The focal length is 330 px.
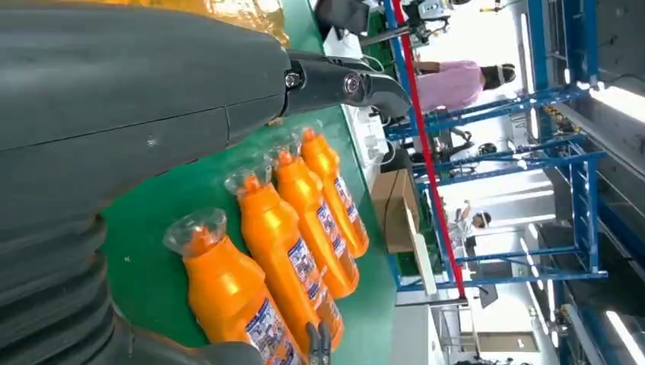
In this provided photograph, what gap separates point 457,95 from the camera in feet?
8.009

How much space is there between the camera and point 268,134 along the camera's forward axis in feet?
1.853

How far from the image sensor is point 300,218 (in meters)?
0.531

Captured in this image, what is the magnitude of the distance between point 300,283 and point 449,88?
2353mm

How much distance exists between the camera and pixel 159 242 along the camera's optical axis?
1.081ft

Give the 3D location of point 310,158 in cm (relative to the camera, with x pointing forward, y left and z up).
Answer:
(61.4, 3.3, 5.0)

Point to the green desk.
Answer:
[152, 259]

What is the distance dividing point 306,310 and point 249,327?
112 millimetres

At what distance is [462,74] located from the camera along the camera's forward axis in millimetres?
2397

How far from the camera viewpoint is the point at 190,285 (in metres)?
0.335

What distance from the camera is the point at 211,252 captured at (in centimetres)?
33.2

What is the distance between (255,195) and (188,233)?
0.400 feet

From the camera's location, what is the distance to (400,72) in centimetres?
236.0

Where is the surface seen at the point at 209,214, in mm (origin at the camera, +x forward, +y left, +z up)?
(343, 125, -31)
